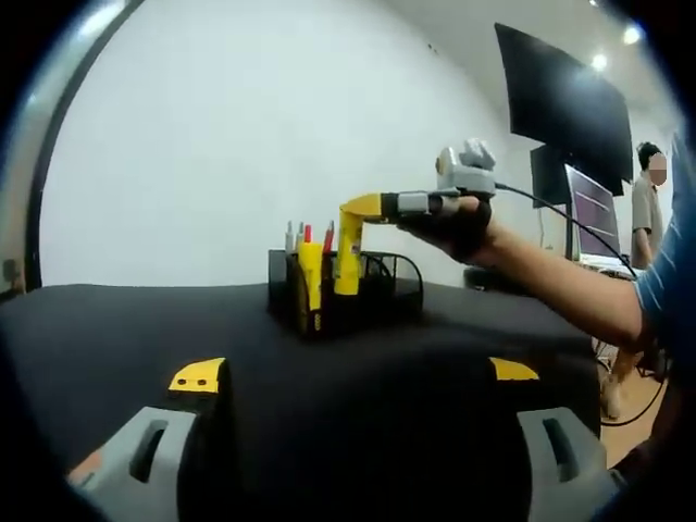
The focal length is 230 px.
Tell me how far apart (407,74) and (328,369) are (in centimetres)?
125.3

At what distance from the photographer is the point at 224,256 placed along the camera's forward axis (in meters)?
0.523

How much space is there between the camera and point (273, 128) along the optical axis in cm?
55.6

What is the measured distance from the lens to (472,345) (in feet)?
0.780

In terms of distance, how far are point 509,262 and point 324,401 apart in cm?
25.4

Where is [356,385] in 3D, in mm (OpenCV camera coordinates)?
(2, 101, 167)

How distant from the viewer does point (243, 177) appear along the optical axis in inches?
20.81

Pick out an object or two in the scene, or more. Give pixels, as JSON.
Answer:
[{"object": "black mesh holder", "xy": [370, 309]}]

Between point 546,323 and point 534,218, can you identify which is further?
point 534,218

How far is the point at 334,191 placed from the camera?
703 mm

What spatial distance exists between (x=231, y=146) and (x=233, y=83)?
0.711 ft

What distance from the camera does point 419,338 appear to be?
267mm

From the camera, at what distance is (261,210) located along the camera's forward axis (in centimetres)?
57.3

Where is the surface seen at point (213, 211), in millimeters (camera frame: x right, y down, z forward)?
(-350, -124, 493)

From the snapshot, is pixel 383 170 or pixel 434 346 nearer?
pixel 434 346

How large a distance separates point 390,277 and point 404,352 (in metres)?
0.202

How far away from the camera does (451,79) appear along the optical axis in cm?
107.8

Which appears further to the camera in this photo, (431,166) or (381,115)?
(431,166)
